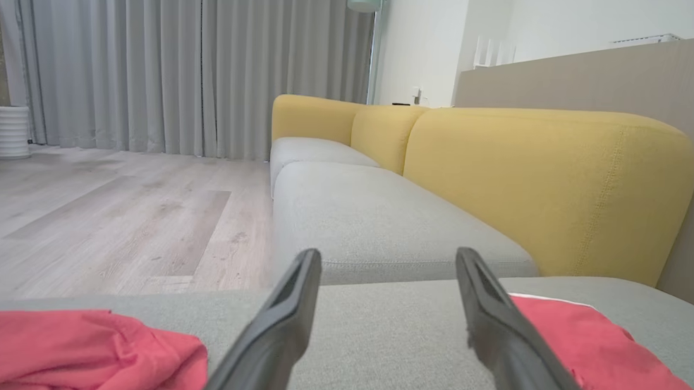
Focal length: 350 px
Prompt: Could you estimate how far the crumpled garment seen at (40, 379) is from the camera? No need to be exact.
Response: Approximately 0.20 m.

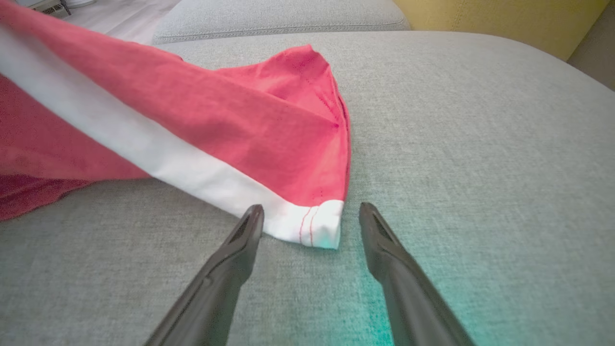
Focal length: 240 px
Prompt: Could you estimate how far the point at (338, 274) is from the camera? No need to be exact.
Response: Approximately 0.10 m.

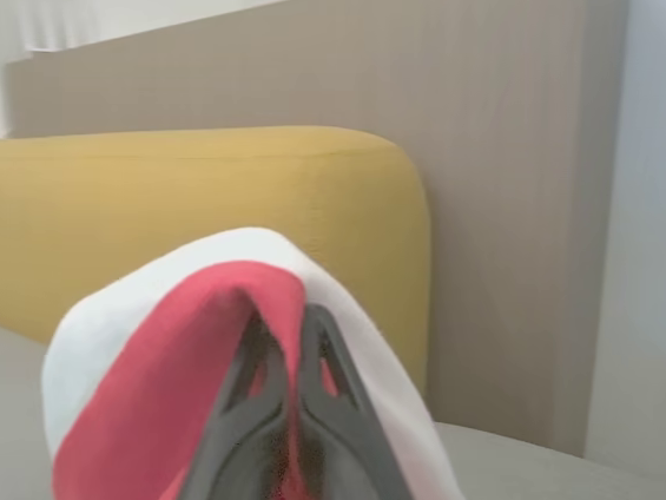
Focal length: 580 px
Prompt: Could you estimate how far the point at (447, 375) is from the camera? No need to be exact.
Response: Approximately 0.89 m.

